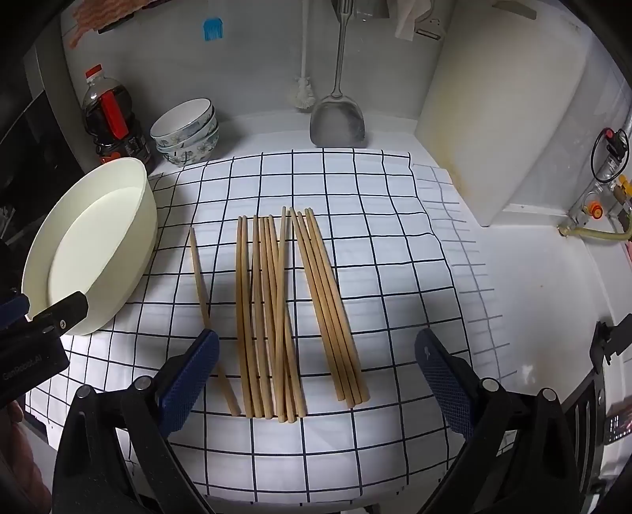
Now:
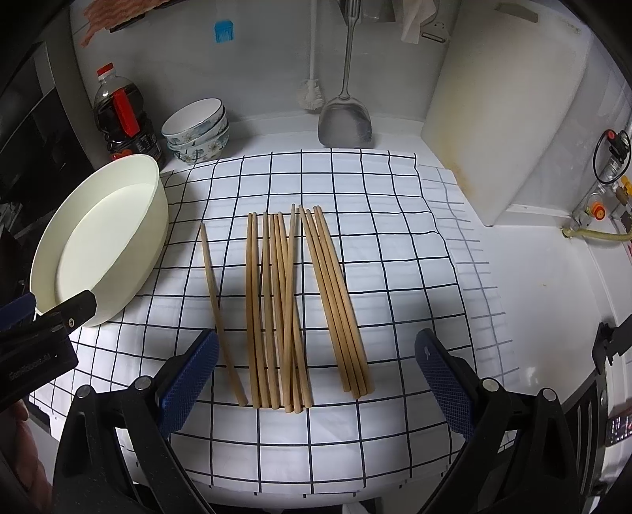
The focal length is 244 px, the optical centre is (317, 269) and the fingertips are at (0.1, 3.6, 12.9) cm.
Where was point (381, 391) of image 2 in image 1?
[376, 399]
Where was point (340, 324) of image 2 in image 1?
[333, 331]
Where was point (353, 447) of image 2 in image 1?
[348, 455]
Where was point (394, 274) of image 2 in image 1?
[388, 278]
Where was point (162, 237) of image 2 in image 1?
[151, 242]
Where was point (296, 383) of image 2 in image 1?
[289, 392]
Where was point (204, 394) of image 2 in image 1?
[198, 402]
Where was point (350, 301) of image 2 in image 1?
[343, 307]
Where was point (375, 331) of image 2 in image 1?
[369, 337]
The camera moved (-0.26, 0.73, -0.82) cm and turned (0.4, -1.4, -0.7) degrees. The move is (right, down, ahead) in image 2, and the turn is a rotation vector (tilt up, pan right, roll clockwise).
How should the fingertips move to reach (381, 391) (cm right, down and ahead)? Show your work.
In image 1: (376, 399)
Lens distortion: too large to triangulate
Depth by eye ≈ 20.9 cm
Right of the camera ≈ 6.2 cm
Down from the camera ≈ 11.8 cm
From the fingertips = (right, down, depth) - fingertips = (6.2, 11.8, 20.9) - (0.1, 3.6, 12.9) = (6.1, 8.2, 8.0) cm
Between the fingers? no
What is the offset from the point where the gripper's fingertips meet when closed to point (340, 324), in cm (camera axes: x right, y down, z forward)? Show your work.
In image 1: (333, 331)
Lens distortion: small
With the camera's turn undone = (333, 331) rotated by (-0.4, 1.4, 0.7) degrees = (338, 333)
Shift in y = 333 - 324 = 9 px, too small to triangulate
Depth by eye ≈ 24.5 cm
Right of the camera = (x - centre x) * depth / focal length = (340 - 317) * 24.5 / 244 = 2.3 cm
Down from the camera = (y - centre y) * depth / focal length = (324 - 269) * 24.5 / 244 = 5.5 cm
From the fingertips = (right, down, depth) - fingertips = (2.3, 5.5, 24.5) - (0.1, 3.6, 12.9) = (2.2, 1.9, 11.6) cm
Between the fingers? no
